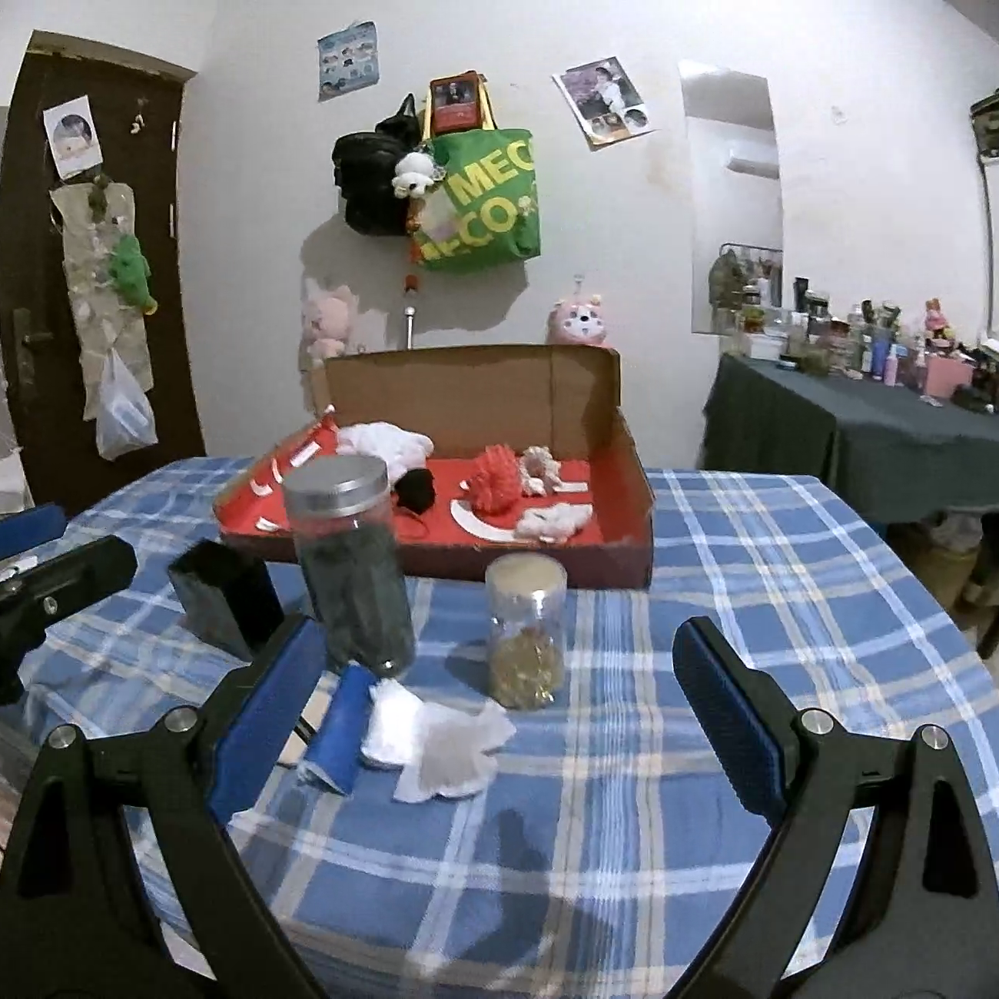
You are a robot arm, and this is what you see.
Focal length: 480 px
From the plaid cloth seen at (586, 875) to the cardboard box seen at (519, 396) it is 483 millimetres.
The span of the red scrubber from edge to edge is 47 millimetres.
